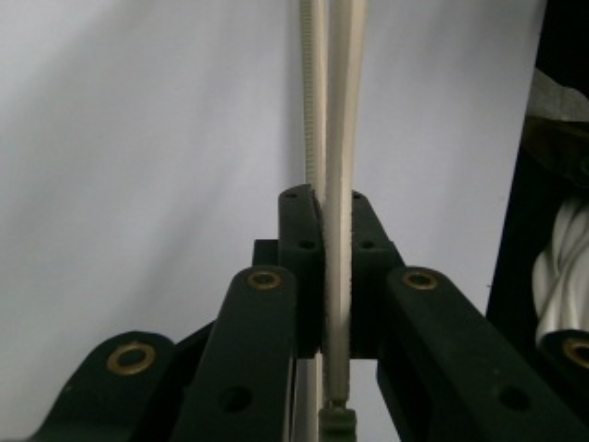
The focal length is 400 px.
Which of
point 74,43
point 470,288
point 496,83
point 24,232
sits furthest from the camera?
point 496,83

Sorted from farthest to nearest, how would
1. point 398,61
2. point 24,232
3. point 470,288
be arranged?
1. point 398,61
2. point 470,288
3. point 24,232

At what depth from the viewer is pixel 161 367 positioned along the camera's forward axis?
0.193ft

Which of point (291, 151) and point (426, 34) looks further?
point (426, 34)

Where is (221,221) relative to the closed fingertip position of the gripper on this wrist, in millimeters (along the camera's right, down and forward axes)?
(-37, -2, 37)

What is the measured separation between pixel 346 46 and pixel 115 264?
10.2 cm

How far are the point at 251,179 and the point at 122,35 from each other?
0.077 m

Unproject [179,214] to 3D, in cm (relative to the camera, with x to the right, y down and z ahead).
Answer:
(-4.1, -0.2, 14.4)

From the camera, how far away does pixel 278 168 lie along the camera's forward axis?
0.540ft

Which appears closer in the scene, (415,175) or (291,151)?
(291,151)

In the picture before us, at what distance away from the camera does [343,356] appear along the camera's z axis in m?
0.077

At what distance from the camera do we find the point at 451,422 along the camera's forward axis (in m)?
0.054

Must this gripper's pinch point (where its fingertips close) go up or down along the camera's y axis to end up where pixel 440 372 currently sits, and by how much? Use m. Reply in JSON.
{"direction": "down", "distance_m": 0.019}

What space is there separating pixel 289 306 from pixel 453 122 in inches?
7.05

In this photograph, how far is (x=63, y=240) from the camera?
0.128m

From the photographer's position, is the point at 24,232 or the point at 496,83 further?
the point at 496,83

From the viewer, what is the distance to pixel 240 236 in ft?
0.492

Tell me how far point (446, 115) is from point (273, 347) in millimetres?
189

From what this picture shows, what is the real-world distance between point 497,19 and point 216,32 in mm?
194

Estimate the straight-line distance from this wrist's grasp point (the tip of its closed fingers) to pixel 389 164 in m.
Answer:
0.087

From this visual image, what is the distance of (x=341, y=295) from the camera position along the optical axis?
0.079 m

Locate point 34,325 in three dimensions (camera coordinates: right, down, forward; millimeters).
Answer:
(-77, 31, 118)

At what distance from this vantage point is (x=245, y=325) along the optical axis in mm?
65

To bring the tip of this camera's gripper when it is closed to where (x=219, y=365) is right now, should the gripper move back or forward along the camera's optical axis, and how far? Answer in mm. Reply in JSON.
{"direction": "back", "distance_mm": 55}

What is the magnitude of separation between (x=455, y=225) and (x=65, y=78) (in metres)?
0.175

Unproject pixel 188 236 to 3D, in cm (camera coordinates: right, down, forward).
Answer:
(-3.8, 0.6, 14.3)

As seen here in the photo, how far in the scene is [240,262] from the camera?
5.78 inches
